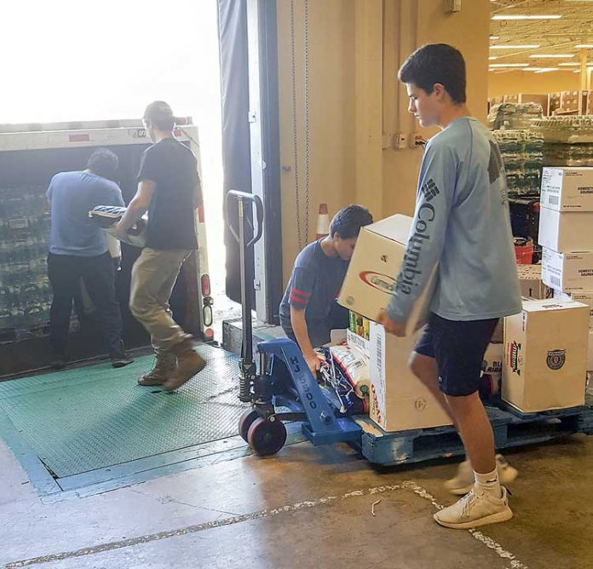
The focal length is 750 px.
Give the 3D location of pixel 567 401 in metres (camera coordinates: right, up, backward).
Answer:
(1.25, -0.54, -3.43)

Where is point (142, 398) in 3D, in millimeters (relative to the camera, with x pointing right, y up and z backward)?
(-928, -686, -4508)

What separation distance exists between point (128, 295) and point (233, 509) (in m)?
3.11

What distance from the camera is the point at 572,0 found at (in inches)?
489

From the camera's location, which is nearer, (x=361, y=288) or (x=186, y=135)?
(x=361, y=288)

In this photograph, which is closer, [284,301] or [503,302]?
[503,302]

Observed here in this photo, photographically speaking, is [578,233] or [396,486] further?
[578,233]

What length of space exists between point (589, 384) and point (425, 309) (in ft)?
6.48

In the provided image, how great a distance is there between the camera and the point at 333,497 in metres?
3.06

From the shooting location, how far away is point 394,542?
8.89ft

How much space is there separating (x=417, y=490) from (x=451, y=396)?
0.59 meters

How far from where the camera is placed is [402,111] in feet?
18.1

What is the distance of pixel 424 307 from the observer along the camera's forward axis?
2697 mm

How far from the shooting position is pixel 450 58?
2580 mm

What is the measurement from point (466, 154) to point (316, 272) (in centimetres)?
125

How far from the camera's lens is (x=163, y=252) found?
4.38 metres

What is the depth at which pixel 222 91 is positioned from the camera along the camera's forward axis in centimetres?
553

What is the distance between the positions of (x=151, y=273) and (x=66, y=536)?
6.02ft

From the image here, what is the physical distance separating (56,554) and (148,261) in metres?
1.99

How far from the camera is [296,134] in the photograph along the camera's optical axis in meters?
5.25

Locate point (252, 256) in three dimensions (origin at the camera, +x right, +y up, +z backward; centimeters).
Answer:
(-31, 20, -536)

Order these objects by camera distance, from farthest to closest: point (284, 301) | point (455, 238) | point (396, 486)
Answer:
point (284, 301) > point (396, 486) > point (455, 238)

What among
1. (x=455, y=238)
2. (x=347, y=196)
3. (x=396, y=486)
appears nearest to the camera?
(x=455, y=238)
